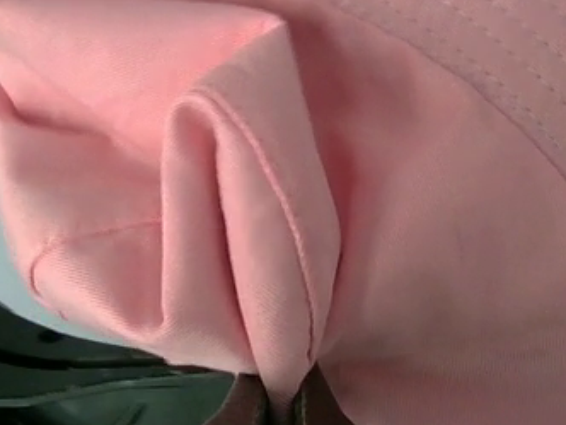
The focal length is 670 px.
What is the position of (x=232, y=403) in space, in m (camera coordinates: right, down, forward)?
(-0.009, 0.032, 0.110)

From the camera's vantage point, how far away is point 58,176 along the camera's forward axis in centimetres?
15.1

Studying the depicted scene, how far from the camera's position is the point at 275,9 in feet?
0.494

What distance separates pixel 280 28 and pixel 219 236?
1.79 inches

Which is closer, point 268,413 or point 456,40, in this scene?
point 268,413

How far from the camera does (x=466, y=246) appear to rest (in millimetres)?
148

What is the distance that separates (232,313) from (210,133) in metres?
0.035

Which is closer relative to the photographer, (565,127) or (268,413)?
(268,413)

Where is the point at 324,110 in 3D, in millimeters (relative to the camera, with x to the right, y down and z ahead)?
(9, -23, 153)

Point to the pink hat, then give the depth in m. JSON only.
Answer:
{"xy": [508, 181], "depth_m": 0.152}

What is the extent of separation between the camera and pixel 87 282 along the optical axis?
140 millimetres

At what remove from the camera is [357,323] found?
0.140m

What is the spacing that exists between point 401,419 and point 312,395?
0.139ft

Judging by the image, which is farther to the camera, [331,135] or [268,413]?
[331,135]

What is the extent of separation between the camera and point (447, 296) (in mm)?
148

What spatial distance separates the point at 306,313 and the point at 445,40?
6.8cm

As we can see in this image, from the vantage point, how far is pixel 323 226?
0.132 metres

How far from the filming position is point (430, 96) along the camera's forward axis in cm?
15.1
